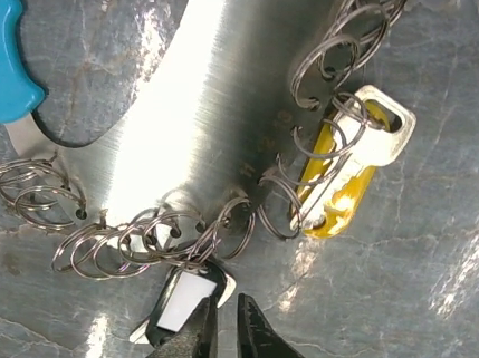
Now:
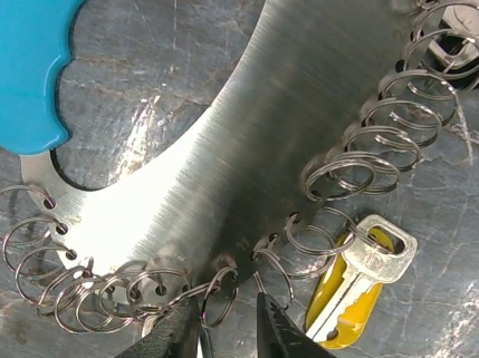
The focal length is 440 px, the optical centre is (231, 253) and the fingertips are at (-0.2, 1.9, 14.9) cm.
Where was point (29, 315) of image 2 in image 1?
[15, 246]
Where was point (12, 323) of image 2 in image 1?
[2, 257]
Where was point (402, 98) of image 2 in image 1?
out of view
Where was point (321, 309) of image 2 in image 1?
[306, 196]
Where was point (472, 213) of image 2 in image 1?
[465, 67]
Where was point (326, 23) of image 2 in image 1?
out of view
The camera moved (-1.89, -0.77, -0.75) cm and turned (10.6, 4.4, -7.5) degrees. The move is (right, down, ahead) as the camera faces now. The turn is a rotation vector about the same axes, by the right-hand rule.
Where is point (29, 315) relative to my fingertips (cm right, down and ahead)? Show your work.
Match in image 1: (15, 246)
Lens distortion: small
With the camera's turn undone = (15, 246) rotated by (-10.6, -4.4, 7.5) degrees = (-33, 297)
Parallax in x = -33 - 29 = -62 px
Pixels from centre = -33 - 231 = -264 px
Depth = (focal length × move right - pixels from centre × move ahead) / parallax = (440 × (-1.89) - (-264) × (-0.75)) / (-62) = (-831.6 - 198) / (-62) = -1029.6 / (-62) = 16.6 cm
Right of the camera = (x - centre x) × depth / focal length = (29 - 231) × 16.6 / 440 = -7.6 cm
Down from the camera = (y - centre y) × depth / focal length = (315 - 253) × 16.6 / 440 = 2.3 cm
Offset = (right, down, depth) - fingertips = (-7.6, 2.3, 16.6) - (-0.2, 1.9, 14.9) = (-7.4, 0.4, 1.7) cm
If I closed now, would that point be between the fingertips? no
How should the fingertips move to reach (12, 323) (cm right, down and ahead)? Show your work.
Match in image 1: (2, 257)
Lens distortion: small
With the camera's turn undone = (2, 257) rotated by (-10.6, -4.4, 7.5) degrees = (-50, 307)
Parallax in x = -50 - 12 = -62 px
Pixels from centre = -50 - 231 = -281 px
Depth = (focal length × move right - pixels from centre × move ahead) / parallax = (440 × (-1.89) - (-281) × (-0.75)) / (-62) = (-831.6 - 210.75) / (-62) = -1042.35 / (-62) = 16.8 cm
Right of the camera = (x - centre x) × depth / focal length = (12 - 231) × 16.8 / 440 = -8.4 cm
Down from the camera = (y - centre y) × depth / focal length = (323 - 253) × 16.8 / 440 = 2.7 cm
Offset = (right, down, depth) - fingertips = (-8.4, 2.7, 16.8) - (-0.2, 1.9, 14.9) = (-8.2, 0.8, 1.9) cm
If I closed now, would that point be between the fingertips? no
